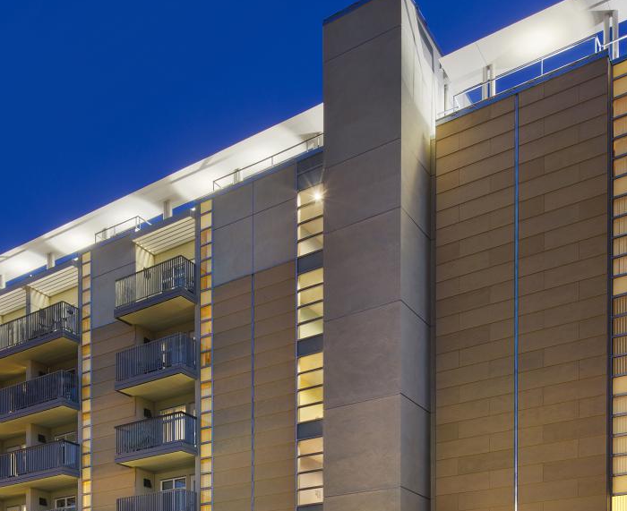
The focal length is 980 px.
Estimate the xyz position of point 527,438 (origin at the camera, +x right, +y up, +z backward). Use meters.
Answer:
(6.33, -5.46, -29.33)

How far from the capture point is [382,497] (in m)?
29.2

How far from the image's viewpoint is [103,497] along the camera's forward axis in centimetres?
3686

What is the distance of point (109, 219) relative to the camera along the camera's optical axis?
4184 cm

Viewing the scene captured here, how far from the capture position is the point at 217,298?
35.6m

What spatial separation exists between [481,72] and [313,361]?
12231 millimetres

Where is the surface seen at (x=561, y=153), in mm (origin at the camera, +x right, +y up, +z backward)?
(7527, 3089, -30824)

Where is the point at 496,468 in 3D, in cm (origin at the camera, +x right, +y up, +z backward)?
(551, -643, -2963)

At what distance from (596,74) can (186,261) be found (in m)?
15.5

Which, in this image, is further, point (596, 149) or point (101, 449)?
point (101, 449)

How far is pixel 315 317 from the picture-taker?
3373 cm

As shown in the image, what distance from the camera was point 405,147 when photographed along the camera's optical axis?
31879 mm

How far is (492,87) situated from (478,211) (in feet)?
16.8

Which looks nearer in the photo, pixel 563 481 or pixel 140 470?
pixel 563 481

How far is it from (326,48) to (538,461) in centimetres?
1564

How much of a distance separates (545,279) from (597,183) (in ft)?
10.5

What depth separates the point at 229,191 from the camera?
36.5m

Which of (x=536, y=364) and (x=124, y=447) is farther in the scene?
(x=124, y=447)

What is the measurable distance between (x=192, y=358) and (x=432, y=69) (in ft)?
43.8

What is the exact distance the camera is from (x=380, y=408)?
2992cm

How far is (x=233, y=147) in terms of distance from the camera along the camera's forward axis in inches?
1470
